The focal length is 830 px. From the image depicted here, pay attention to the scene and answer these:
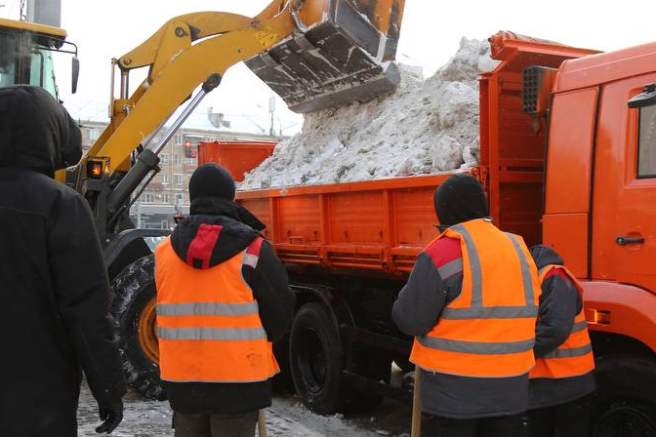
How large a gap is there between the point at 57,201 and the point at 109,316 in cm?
40

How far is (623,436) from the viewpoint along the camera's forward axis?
3.96 meters

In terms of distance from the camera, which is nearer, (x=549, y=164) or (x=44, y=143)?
(x=44, y=143)

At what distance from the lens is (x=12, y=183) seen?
2.70m

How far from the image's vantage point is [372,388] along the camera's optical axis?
20.1 ft

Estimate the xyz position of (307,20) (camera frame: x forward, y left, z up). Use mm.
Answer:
(7384, 165, 1726)

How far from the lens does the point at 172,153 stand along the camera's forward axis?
6621 cm

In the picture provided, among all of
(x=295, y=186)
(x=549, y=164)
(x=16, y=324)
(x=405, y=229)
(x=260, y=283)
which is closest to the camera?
(x=16, y=324)

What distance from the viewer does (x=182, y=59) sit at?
760 centimetres

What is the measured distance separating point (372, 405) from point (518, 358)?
354 centimetres

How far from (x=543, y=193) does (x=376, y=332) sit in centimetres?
204

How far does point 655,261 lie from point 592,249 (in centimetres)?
41

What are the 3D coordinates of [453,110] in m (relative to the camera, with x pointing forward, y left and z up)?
(5.83, -0.88, 0.76)

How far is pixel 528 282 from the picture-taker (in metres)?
3.37

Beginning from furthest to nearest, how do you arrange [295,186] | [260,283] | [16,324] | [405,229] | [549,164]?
[295,186], [405,229], [549,164], [260,283], [16,324]

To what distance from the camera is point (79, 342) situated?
2.70 metres

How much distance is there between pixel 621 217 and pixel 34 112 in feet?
8.83

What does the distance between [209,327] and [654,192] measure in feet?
7.03

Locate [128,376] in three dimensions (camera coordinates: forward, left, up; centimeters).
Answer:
(694, 162, -129)

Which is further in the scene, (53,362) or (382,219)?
(382,219)

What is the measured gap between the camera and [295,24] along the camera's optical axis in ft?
24.7

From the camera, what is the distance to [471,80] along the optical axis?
20.4ft
